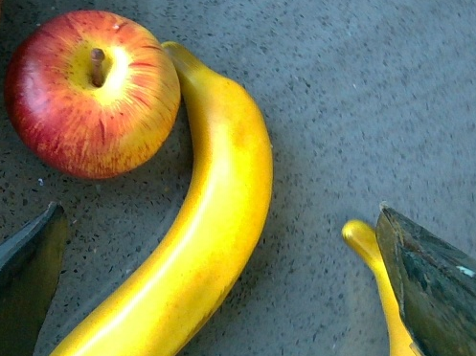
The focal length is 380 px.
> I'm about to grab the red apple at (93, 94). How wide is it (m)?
about 0.066 metres
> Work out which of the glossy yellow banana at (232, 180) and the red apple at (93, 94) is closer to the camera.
the red apple
